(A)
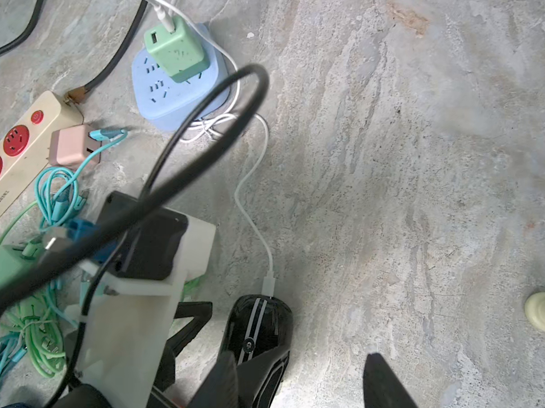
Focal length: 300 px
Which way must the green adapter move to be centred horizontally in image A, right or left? right
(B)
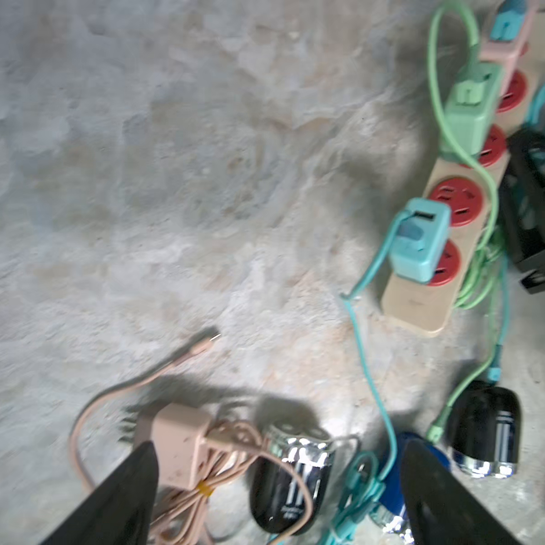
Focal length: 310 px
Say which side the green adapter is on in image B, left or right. right
